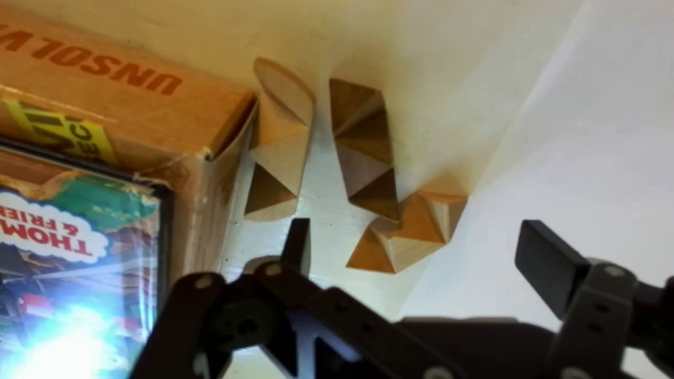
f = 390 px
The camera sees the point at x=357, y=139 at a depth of 15.3 centimetres.
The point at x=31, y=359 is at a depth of 19.1 centimetres.
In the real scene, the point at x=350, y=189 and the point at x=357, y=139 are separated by 2.3 centimetres, point to point.
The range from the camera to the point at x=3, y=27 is 13.0 centimetres.
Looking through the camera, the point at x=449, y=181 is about 18.2 centimetres away.
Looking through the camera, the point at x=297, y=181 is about 16.0 centimetres away.
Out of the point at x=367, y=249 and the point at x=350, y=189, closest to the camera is the point at x=350, y=189.
